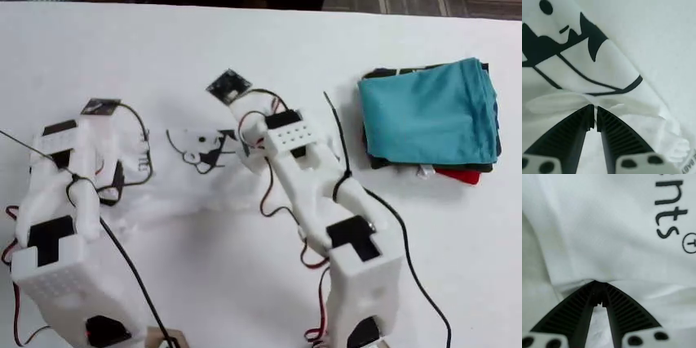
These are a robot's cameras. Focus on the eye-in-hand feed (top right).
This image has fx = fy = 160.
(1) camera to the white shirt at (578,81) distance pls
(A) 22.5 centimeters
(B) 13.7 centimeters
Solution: B
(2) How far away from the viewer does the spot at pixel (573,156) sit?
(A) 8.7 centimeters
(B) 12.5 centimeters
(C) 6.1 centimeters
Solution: A
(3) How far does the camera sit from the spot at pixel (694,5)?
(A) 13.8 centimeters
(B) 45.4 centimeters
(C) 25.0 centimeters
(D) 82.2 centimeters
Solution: A
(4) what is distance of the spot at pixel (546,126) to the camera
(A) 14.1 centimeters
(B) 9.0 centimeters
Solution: A
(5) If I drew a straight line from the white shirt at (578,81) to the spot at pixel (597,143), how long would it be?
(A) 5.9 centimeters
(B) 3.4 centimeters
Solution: A
